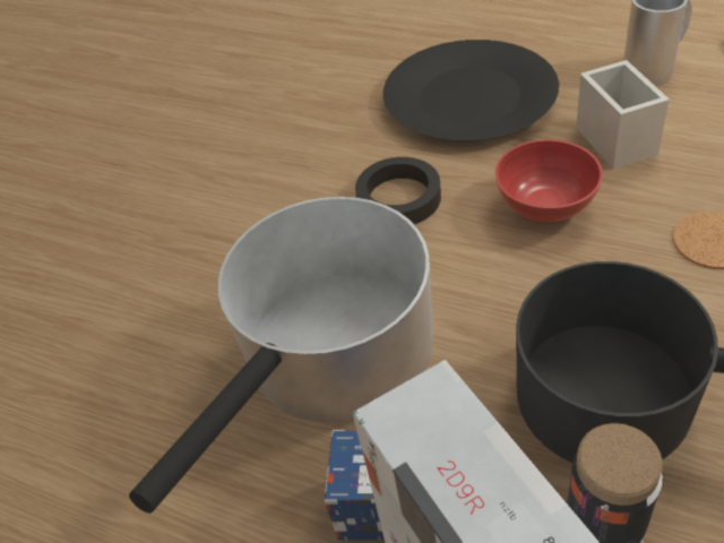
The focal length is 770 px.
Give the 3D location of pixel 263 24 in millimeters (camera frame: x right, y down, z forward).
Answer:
(-165, -412, 1288)

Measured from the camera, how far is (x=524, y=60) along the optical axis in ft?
3.60

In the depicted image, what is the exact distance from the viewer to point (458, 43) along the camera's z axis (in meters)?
1.14

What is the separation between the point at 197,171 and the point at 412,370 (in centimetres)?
46.4

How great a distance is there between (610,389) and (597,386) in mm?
12

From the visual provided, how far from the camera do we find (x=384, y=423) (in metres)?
0.40

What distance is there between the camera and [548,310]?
73.6cm

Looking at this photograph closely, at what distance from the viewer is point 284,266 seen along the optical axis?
0.83m

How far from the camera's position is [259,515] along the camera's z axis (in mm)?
686

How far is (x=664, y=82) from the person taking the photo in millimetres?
1039

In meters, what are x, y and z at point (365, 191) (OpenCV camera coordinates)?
(0.005, -0.097, 0.929)

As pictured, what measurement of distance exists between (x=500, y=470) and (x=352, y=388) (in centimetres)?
33.7

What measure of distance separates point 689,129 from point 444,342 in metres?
0.46

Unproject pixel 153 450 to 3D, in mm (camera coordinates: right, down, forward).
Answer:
(-200, 172, 747)

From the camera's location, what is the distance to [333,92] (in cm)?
112.6

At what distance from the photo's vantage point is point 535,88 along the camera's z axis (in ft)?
3.45

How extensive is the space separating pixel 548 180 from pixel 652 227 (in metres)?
0.14

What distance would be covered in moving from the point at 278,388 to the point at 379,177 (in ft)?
1.14
